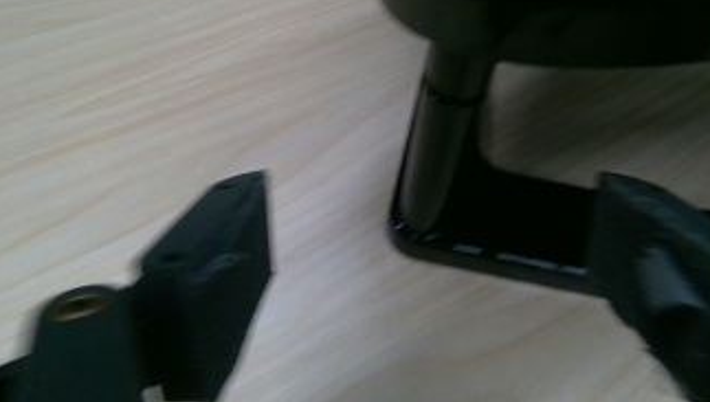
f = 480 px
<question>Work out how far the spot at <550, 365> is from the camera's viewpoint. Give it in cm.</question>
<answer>15.3</answer>
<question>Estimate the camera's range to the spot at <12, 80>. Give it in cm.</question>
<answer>21.9</answer>
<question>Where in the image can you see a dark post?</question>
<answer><442, 135></answer>
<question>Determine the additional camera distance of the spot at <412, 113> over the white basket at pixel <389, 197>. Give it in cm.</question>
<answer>No white basket in view.</answer>
